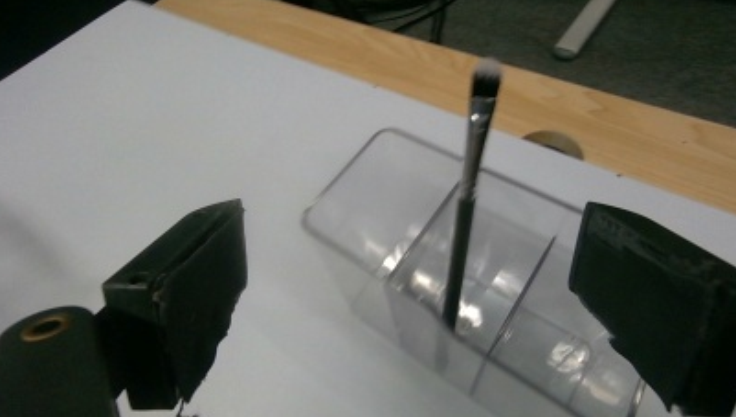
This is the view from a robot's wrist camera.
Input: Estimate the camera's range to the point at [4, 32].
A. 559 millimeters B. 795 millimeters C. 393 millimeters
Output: B.
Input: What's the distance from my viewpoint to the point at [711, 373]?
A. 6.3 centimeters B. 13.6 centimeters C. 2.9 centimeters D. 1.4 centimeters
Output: A.
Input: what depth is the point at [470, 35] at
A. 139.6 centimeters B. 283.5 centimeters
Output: A.
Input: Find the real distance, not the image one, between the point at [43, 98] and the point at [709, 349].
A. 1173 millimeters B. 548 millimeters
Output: B.
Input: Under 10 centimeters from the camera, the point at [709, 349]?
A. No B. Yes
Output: B.
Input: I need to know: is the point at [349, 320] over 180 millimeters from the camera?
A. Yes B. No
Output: A.
